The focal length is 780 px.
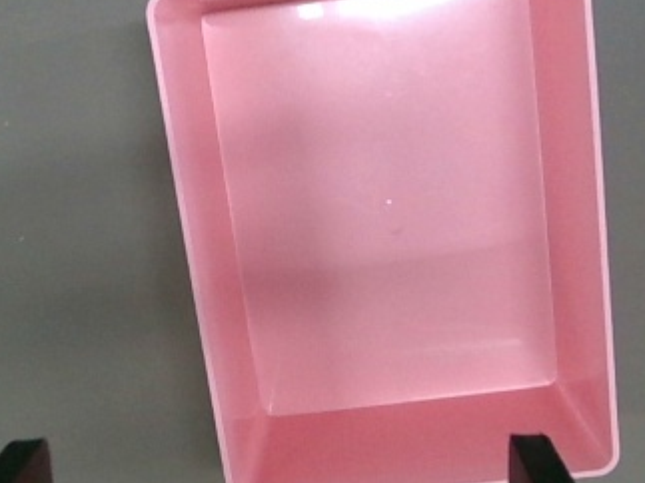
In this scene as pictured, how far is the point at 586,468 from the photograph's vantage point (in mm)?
480

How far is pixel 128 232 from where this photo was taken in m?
0.548

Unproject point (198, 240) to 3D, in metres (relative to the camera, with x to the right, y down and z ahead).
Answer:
(-0.074, -0.001, 0.467)

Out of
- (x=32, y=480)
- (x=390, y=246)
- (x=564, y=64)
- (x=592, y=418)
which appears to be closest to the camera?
(x=32, y=480)

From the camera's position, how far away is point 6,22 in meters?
0.509

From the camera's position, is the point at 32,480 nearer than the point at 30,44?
Yes

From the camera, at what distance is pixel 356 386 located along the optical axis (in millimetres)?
576

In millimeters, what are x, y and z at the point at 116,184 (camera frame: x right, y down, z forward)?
(-143, -40, 538)

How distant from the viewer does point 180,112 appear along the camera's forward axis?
0.447 m

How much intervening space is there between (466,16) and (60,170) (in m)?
0.296

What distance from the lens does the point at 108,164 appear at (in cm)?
53.5

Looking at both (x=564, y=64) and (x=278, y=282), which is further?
(x=278, y=282)

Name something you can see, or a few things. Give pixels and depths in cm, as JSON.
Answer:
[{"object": "pink bin", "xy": [386, 218], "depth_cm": 53.9}]

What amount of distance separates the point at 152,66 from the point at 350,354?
0.808ft

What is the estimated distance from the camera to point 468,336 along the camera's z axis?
0.562 m

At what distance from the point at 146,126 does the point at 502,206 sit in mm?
251

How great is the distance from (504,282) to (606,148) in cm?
11.6

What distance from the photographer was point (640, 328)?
0.556 m
